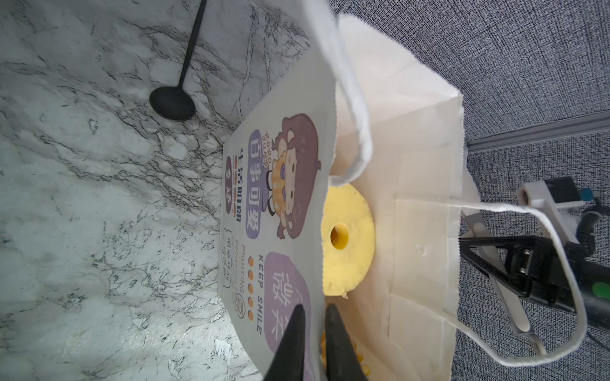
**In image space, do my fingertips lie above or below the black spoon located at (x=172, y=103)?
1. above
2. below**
2

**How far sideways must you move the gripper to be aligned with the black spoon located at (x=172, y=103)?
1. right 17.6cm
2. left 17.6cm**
2

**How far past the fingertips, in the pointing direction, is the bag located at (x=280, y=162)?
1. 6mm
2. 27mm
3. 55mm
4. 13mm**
3

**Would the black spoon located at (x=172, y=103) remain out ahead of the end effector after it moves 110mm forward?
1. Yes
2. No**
1

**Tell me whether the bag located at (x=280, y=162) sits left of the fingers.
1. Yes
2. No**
1

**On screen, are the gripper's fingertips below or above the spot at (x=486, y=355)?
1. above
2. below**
1

